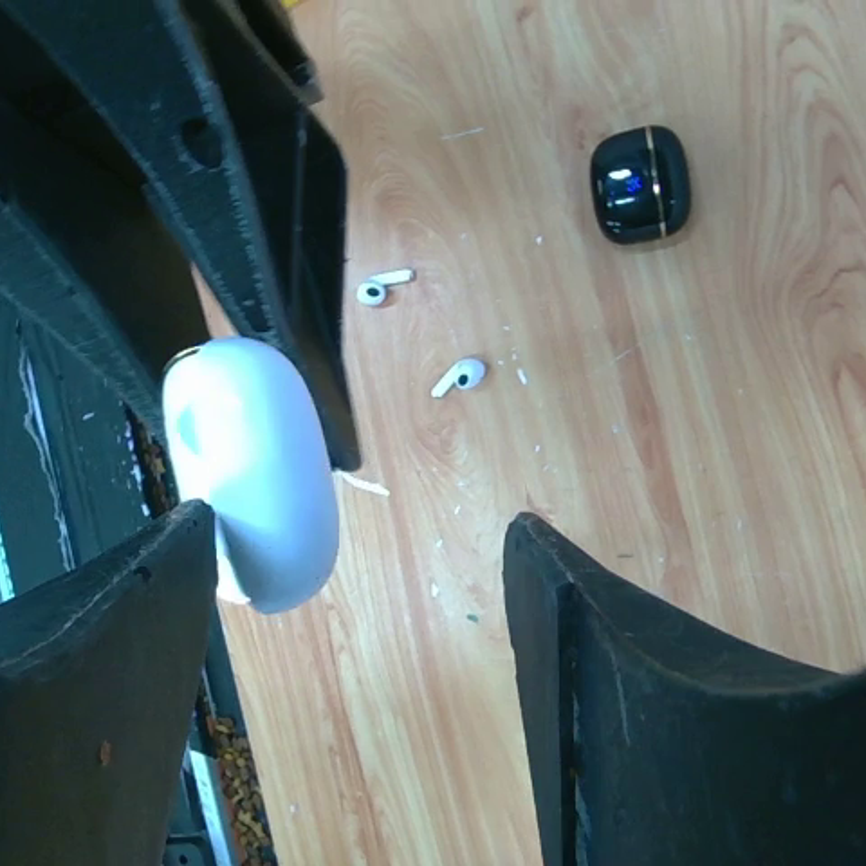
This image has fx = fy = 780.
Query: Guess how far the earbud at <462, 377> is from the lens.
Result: 41.0 centimeters
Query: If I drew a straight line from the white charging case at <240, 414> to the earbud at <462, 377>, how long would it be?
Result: 28.1 centimeters
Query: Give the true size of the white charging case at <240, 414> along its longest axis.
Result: 5.3 centimeters
